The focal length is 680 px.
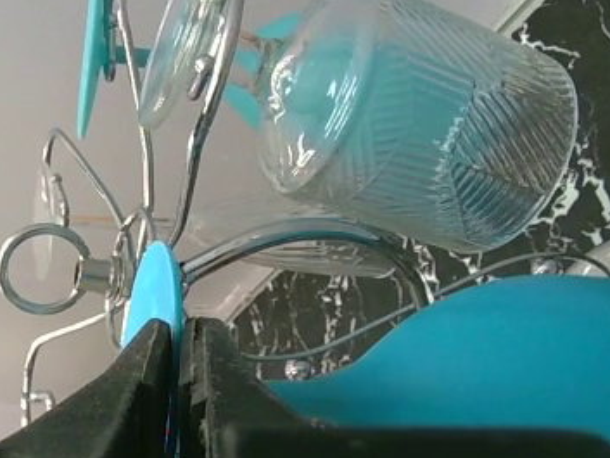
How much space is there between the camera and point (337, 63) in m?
0.185

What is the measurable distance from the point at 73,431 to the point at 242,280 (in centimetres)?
78.4

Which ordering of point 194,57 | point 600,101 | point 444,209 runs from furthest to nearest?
1. point 600,101
2. point 444,209
3. point 194,57

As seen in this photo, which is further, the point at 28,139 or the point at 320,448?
the point at 28,139

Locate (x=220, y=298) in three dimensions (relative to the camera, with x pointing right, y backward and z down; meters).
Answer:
(-0.114, -0.895, 0.092)

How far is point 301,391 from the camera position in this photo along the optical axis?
0.566ft

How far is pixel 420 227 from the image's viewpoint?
0.210 metres

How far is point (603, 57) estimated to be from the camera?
1.587 feet

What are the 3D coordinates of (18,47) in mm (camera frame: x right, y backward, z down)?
(-233, -531, -148)

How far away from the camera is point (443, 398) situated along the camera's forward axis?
171 millimetres

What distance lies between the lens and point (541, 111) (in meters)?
0.202

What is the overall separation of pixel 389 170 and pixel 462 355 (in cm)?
5.3

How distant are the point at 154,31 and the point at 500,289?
16.81 inches

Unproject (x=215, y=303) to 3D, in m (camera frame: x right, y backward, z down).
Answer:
(-0.122, -0.903, 0.100)

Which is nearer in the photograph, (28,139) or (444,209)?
(444,209)

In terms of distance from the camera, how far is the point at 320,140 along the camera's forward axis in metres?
0.190

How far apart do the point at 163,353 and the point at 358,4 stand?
0.110 m

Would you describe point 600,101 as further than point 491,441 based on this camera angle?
Yes

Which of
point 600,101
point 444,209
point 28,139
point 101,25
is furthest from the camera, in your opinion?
point 28,139

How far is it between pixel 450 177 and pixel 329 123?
0.038 metres

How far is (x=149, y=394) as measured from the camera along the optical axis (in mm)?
101

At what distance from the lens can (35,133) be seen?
611mm

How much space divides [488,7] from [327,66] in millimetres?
444
